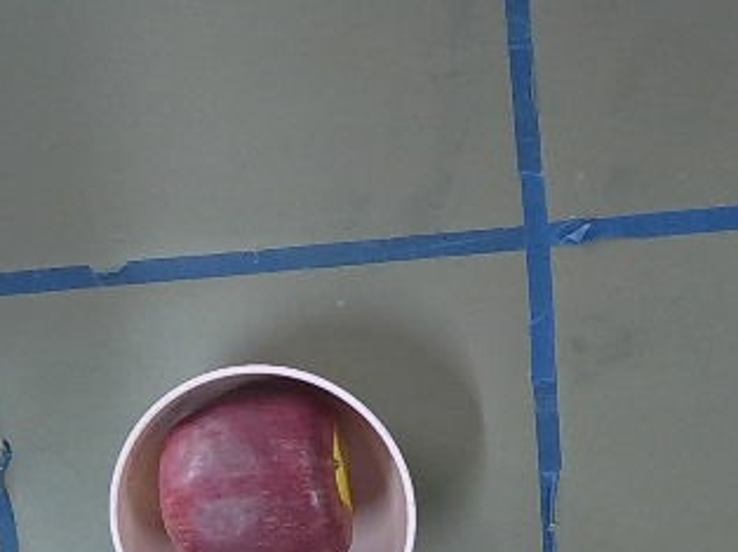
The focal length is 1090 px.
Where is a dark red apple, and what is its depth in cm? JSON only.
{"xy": [255, 494], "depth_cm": 40.1}
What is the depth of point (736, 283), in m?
0.454
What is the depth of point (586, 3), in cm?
43.7
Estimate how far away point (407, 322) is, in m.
0.464
